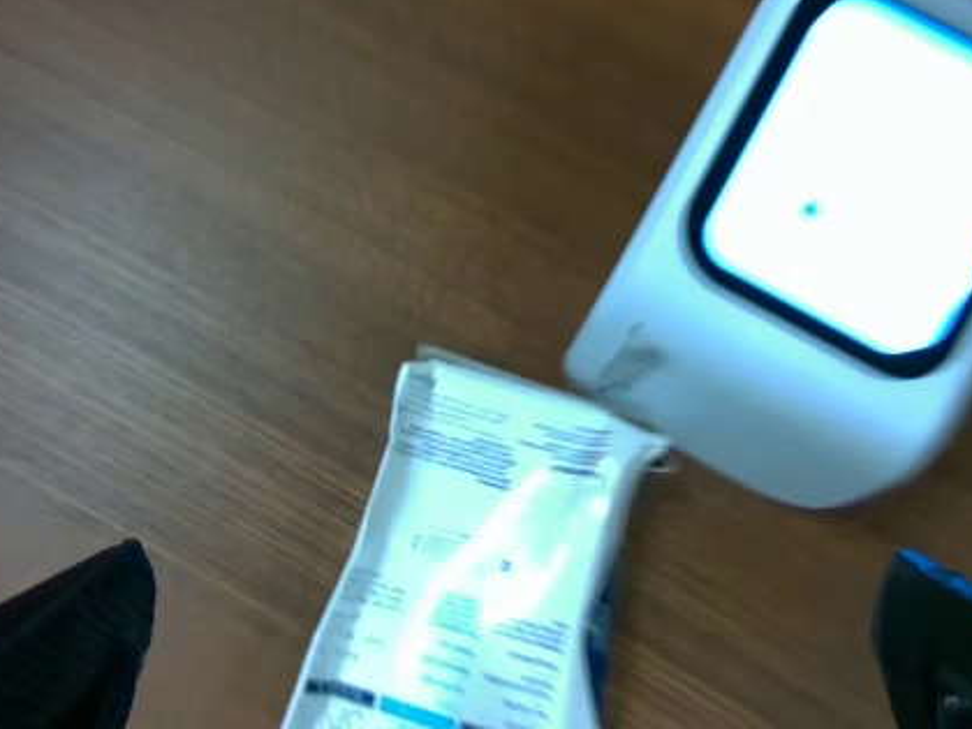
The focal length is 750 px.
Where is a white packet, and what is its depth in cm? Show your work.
Position in the image: (452, 635)
Endpoints: (357, 540), (588, 606)
Size in pixels = √((588 - 357)² + (606 - 540)²) = 240 px
Real size ≈ 6.5 cm
Distance = focal length × real size / size in pixels = 750 × 6.5 / 240 = 20.3 cm
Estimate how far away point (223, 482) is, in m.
0.219
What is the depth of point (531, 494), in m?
0.202
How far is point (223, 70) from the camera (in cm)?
26.4
